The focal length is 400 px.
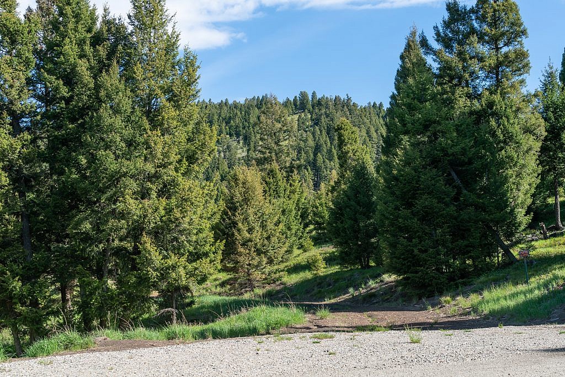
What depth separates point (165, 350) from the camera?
9.05 meters

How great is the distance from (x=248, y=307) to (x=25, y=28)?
15.9 meters

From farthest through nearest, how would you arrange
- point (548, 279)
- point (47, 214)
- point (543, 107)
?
point (543, 107) → point (47, 214) → point (548, 279)

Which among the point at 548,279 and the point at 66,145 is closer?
the point at 548,279

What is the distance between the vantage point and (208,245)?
59.8 feet

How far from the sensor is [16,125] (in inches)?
723

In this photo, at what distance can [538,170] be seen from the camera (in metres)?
22.8

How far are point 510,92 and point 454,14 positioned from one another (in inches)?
261

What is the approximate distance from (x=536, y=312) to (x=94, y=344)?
1191cm

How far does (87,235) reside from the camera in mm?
17812

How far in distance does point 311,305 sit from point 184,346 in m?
12.1

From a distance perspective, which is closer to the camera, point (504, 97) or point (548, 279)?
point (548, 279)

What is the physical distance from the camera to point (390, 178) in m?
20.4

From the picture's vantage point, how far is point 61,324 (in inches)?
695

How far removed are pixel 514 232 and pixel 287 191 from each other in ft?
91.3

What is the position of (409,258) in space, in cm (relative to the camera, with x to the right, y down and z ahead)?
(590, 325, 1875)

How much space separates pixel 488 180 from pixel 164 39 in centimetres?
1755

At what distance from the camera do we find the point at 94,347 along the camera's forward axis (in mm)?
9797

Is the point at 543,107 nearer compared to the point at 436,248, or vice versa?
the point at 436,248

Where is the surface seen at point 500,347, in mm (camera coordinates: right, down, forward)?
(4282, 3118, 7930)

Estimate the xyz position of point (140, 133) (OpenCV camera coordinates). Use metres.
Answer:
(-6.39, -2.49, 18.23)

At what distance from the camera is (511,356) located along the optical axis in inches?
284

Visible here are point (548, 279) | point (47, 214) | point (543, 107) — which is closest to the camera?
point (548, 279)
